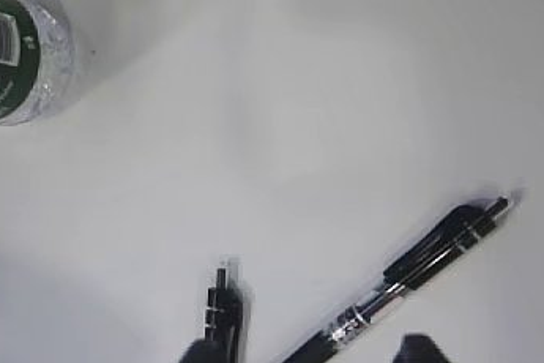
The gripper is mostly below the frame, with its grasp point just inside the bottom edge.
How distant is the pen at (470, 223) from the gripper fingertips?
Around 193 mm to the pen at (470, 223).
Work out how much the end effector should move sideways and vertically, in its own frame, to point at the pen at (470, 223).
It's 69 mm to the right and 61 mm down in the gripper's frame.
